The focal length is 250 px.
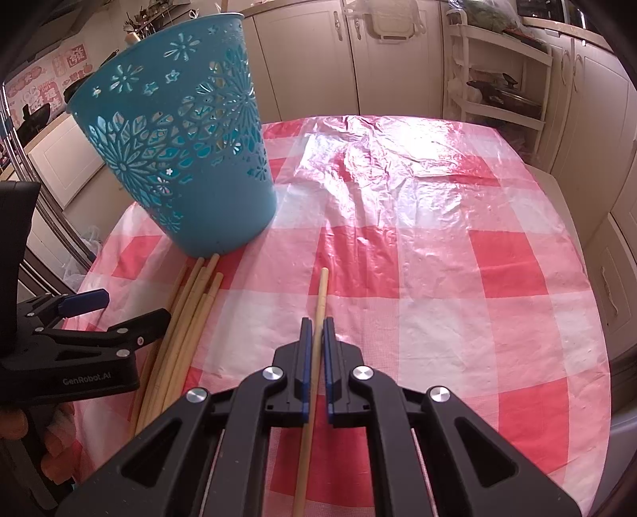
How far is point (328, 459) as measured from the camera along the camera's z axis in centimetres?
8.8

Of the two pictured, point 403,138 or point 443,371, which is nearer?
point 443,371

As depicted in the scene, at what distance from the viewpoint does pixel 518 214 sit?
15.0 cm

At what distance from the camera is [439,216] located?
0.165 metres

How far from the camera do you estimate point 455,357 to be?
106mm

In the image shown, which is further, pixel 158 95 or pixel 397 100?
pixel 397 100

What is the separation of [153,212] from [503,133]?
107.3cm

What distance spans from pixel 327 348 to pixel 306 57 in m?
1.091

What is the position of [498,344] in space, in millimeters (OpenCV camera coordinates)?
(98, 43, 102)

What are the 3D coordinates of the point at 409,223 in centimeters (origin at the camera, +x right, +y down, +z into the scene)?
(6.5, -3.1, 16.5)

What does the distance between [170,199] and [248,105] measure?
2.95 inches

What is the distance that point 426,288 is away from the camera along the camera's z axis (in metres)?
0.133

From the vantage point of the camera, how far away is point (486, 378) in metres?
0.094

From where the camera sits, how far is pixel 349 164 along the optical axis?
222 millimetres

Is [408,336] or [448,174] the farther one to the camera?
[448,174]

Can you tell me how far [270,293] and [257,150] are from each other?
3.79 inches

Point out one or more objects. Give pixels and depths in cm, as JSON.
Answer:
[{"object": "counter", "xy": [458, 278], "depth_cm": 13.3}, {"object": "single chopstick", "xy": [321, 290], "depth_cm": 14.4}]

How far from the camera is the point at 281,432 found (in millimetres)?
99
